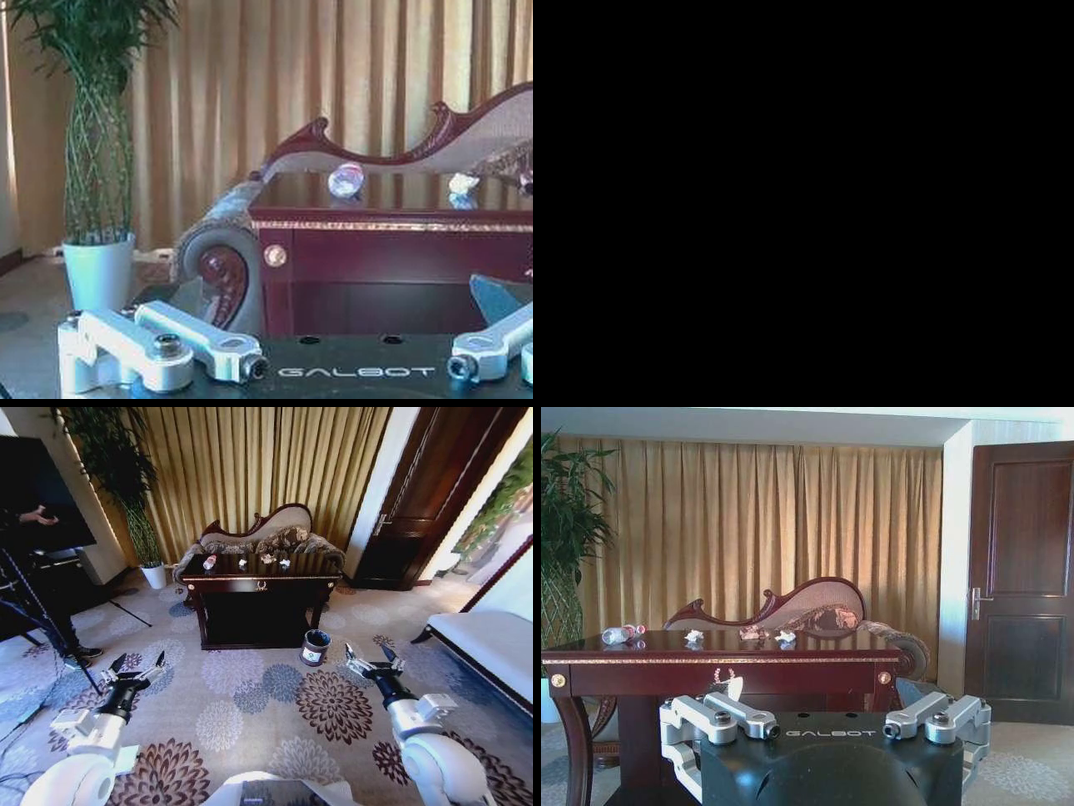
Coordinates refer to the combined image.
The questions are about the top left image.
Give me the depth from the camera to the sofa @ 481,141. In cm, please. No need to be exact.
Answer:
256
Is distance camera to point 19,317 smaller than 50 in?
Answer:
no
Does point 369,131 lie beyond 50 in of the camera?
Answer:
yes
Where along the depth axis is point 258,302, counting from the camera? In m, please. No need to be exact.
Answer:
1.93
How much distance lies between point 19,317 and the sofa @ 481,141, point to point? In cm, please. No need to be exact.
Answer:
228
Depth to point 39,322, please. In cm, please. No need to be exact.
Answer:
267
